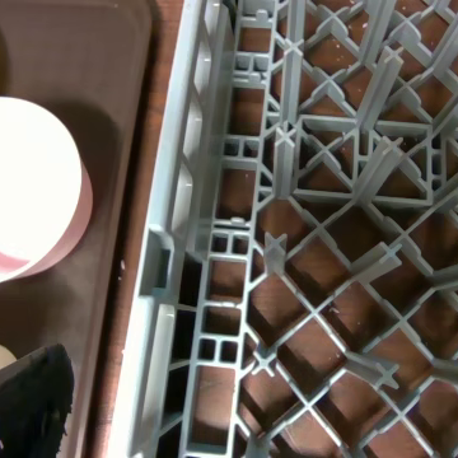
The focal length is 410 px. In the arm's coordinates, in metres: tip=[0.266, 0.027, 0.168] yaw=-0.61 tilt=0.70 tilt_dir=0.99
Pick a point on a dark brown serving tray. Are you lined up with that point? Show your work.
Dark brown serving tray: at (65, 46)
Where the gripper would land if lowered straight down: (273, 357)
Error right in the picture ≈ -0.164 m
Error up in the picture ≈ 0.231 m
Picture right, in the arm's axes = (cos(yaw), sin(yaw)) = (cos(-0.61), sin(-0.61)) = (0.820, -0.573)
Picture up, in the arm's axes = (-sin(yaw), cos(yaw)) = (0.573, 0.820)
Move = error right × picture right + error up × picture up = -0.164 × (0.820, -0.573) + 0.231 × (0.573, 0.820) = (-0.002, 0.283) m
New position = tip + move = (0.266, 0.027) + (-0.002, 0.283) = (0.264, 0.310) m
Length of the move = √((-0.002)² + 0.283²) = 0.283 m
Lined up (within 0.02 m)? 0.283 ≥ 0.02, so no
